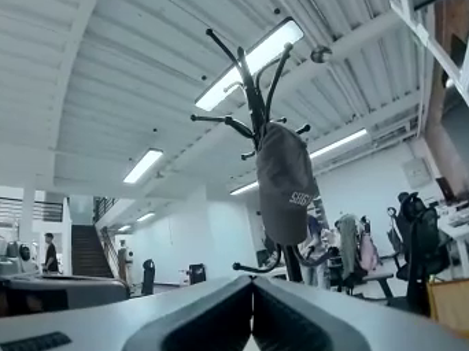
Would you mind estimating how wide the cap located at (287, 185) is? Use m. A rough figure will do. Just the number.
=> 0.11
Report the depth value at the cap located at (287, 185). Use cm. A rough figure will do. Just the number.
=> 41
